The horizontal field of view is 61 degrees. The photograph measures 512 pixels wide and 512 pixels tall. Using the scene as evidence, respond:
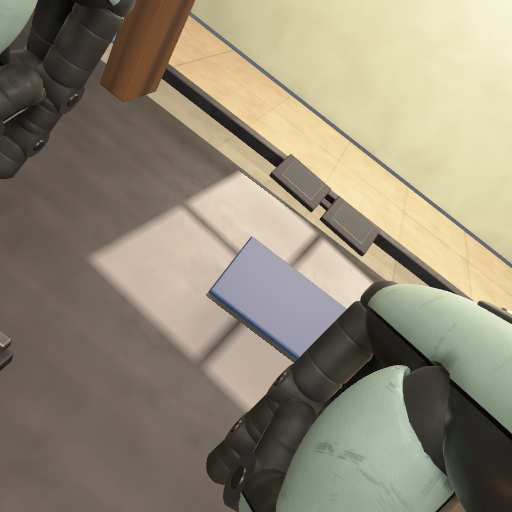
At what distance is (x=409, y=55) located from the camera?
10.422ft

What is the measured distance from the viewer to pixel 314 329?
47.4cm

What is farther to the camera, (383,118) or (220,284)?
(383,118)

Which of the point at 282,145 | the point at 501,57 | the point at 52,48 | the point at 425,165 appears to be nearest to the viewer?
the point at 52,48

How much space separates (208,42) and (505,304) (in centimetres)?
289.0

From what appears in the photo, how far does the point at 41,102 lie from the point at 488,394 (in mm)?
156

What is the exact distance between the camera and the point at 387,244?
0.689 meters

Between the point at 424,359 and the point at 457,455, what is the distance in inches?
0.79

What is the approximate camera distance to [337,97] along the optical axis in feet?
11.454

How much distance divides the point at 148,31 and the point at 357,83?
3.348 metres

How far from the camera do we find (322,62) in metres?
3.402

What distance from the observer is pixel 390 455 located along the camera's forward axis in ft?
0.227

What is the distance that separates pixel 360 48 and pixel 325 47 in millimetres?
267

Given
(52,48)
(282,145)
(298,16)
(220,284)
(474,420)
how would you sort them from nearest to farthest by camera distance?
(474,420), (52,48), (220,284), (282,145), (298,16)

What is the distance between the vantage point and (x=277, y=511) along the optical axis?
82 millimetres

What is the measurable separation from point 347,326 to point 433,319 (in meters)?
0.037

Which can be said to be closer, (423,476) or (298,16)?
(423,476)

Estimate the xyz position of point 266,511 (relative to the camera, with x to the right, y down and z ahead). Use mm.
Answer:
(2, 54, 91)

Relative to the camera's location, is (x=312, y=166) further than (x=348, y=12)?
No

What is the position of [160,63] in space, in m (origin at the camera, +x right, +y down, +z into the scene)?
(-0.095, -0.191, 0.429)

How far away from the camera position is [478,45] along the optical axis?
3006mm

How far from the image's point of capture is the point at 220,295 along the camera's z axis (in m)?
0.432

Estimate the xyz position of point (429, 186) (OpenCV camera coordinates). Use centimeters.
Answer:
(143.6, -57.5, 358.6)
